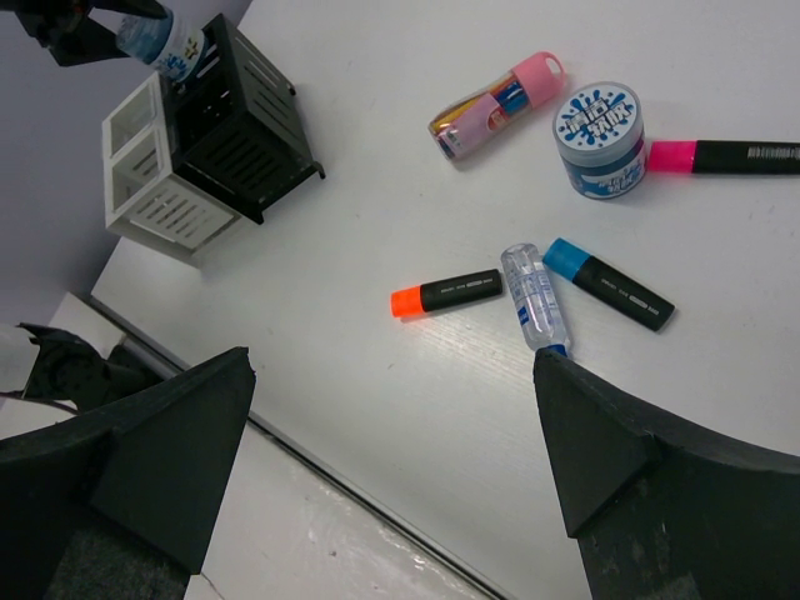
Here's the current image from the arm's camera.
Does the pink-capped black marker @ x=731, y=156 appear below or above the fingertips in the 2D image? Above
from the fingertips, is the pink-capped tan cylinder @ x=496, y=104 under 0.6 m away Yes
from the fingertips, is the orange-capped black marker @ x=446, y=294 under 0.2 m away No
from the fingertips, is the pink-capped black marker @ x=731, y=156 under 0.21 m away No
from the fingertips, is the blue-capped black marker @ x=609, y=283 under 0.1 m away No
